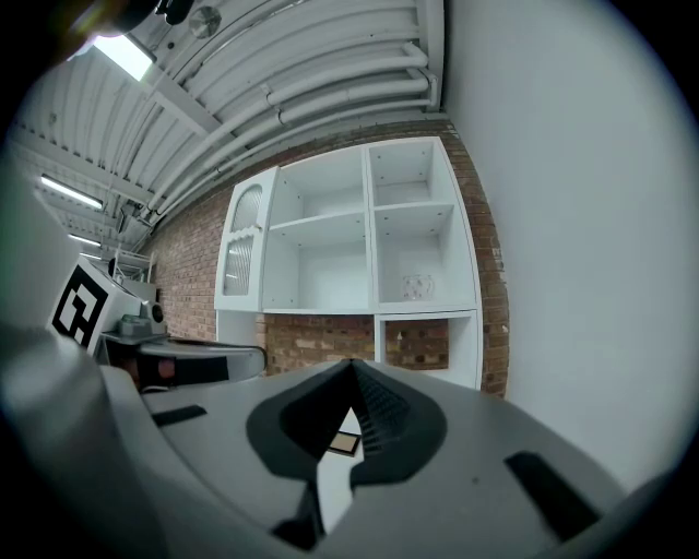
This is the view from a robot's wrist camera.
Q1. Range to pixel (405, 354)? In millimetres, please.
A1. 698 millimetres

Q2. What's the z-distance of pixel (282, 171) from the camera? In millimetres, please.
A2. 677 millimetres

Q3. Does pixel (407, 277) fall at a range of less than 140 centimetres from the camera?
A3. yes

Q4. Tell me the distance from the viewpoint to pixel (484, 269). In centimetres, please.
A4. 65.6 centimetres

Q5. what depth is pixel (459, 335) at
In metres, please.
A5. 0.480 metres

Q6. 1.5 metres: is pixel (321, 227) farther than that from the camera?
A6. no

